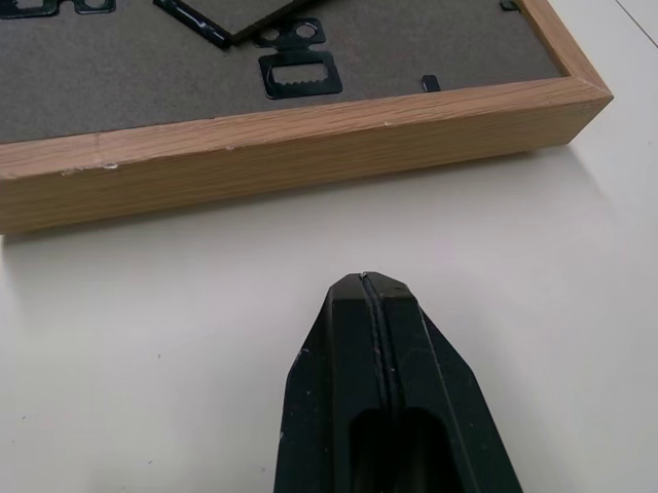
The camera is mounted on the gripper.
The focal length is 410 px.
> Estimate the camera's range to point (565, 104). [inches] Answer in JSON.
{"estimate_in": 4.8}
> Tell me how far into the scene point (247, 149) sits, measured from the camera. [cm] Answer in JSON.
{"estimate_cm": 10.1}
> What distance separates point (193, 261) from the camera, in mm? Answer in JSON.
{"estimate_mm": 109}
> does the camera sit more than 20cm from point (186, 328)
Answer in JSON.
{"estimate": false}
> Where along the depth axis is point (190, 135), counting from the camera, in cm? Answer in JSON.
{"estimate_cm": 9.9}
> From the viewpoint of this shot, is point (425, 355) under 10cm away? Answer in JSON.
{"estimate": true}
